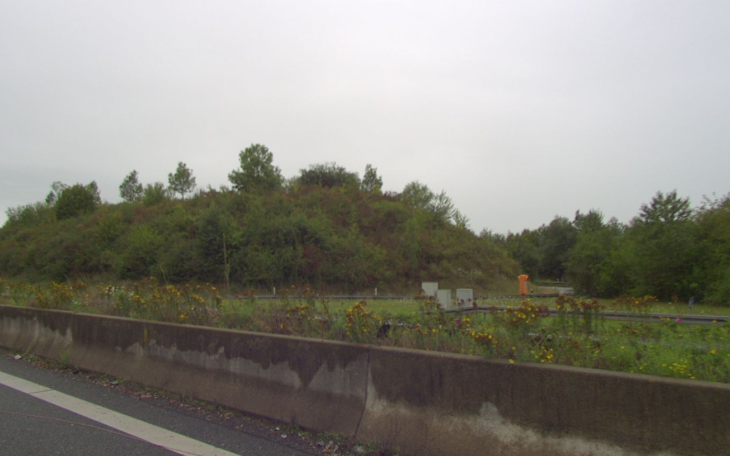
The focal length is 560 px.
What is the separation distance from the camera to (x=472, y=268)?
6715 centimetres

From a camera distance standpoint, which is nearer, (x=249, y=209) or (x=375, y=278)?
(x=375, y=278)

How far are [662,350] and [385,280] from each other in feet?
182

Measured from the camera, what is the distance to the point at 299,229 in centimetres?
5979

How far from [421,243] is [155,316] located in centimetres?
5864

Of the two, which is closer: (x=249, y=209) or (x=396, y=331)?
(x=396, y=331)

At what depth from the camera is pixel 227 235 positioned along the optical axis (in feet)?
191

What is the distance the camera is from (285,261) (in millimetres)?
56515

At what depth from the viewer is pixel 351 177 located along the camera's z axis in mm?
79807

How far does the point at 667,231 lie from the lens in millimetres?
38925

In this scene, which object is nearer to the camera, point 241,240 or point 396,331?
point 396,331

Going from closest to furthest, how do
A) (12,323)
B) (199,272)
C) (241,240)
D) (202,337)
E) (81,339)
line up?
(202,337), (81,339), (12,323), (199,272), (241,240)

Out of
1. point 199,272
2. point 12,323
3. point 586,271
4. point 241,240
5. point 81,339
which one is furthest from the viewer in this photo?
point 241,240

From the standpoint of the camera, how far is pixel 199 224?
57360 mm

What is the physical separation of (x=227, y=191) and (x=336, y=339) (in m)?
65.5

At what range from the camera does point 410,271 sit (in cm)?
6184

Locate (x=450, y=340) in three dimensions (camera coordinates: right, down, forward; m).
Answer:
(0.81, 1.05, 5.43)

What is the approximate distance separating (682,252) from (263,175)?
5068 centimetres

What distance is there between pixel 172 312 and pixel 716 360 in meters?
5.65

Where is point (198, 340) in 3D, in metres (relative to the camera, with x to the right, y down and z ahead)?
(-1.91, 1.25, 6.18)

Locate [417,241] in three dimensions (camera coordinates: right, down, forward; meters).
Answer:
(5.50, 1.45, 61.58)

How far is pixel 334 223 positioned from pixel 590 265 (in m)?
28.5

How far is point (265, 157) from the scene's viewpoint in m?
77.7
